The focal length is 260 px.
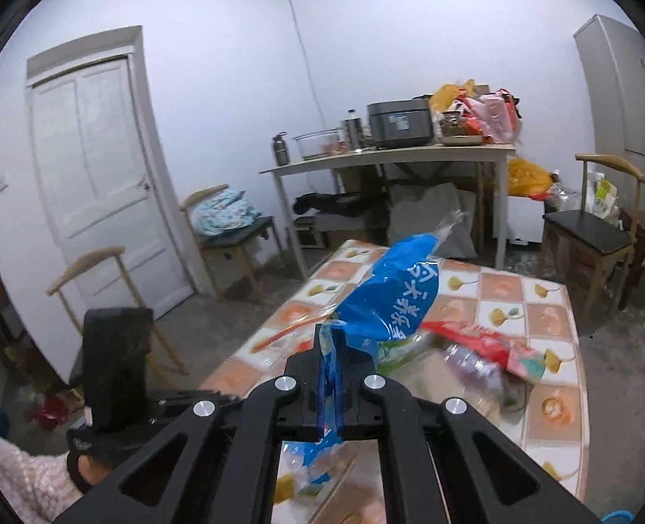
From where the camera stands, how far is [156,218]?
60.12 inches

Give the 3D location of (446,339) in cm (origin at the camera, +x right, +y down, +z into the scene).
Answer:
(14.7, 9.2, 27.9)

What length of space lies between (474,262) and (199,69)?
2183 mm

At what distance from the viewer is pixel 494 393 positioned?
0.709ft

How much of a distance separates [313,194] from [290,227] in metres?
0.231

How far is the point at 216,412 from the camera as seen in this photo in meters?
0.063

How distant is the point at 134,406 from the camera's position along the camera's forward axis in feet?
0.390

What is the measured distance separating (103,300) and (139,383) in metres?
1.701

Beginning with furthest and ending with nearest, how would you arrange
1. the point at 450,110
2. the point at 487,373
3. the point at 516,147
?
the point at 516,147 → the point at 450,110 → the point at 487,373

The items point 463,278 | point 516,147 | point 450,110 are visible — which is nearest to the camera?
point 463,278

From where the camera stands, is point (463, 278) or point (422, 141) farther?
point (422, 141)

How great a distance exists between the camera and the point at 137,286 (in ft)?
4.747

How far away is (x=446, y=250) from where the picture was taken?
1.350 m

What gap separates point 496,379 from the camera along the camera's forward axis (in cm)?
21.9

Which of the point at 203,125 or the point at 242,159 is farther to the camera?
the point at 242,159

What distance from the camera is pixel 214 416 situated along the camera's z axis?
62 mm

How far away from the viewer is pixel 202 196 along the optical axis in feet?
4.880

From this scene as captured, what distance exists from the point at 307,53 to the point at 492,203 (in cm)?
218.2

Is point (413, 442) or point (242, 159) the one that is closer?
point (413, 442)

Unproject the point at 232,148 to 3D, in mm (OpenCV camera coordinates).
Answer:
(-627, -790, 1640)

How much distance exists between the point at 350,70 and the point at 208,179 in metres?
1.584

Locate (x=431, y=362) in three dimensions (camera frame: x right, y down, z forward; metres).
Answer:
(0.114, 0.104, 0.243)

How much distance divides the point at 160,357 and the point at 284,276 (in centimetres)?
95.9
